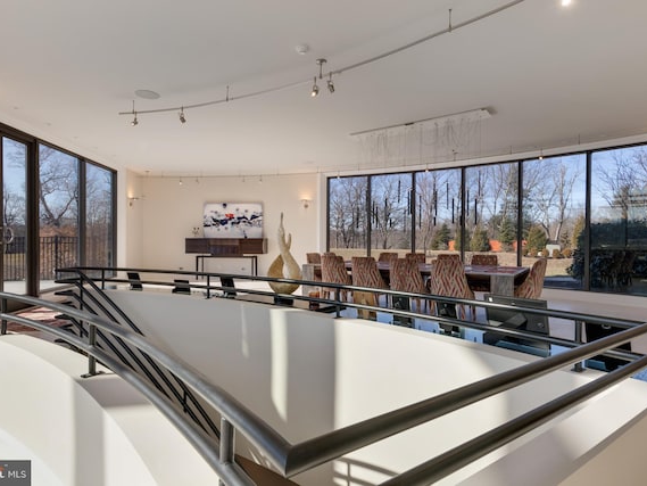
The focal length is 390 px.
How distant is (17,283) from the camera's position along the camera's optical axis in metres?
5.84

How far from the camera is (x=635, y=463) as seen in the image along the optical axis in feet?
4.28

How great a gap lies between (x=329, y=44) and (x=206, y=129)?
3375mm

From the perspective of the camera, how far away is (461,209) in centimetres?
880

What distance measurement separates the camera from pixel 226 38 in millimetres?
3404

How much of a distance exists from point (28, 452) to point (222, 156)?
23.0ft

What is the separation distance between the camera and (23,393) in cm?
226

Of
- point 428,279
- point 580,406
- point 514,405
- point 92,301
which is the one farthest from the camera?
point 428,279

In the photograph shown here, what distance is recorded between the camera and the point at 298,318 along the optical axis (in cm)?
329

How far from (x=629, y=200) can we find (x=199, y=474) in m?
8.21

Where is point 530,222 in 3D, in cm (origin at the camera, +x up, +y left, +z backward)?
(42, -420, -799)

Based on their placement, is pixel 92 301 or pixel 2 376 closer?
pixel 2 376

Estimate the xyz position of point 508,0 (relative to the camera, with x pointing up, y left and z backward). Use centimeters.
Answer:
(181, -138, -293)

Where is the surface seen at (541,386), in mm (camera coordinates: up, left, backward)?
(-715, -1088, -1961)

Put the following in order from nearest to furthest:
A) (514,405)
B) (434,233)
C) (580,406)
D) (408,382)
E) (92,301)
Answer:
(580,406) < (514,405) < (408,382) < (92,301) < (434,233)

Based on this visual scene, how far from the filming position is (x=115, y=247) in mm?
9496

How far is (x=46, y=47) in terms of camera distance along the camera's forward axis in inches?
139

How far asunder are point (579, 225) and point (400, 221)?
11.9 feet

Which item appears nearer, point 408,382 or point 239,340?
point 408,382

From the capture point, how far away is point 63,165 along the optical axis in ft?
23.8

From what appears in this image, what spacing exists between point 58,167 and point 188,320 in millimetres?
5129

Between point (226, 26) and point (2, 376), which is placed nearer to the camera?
point (2, 376)

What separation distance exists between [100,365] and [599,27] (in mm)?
4413
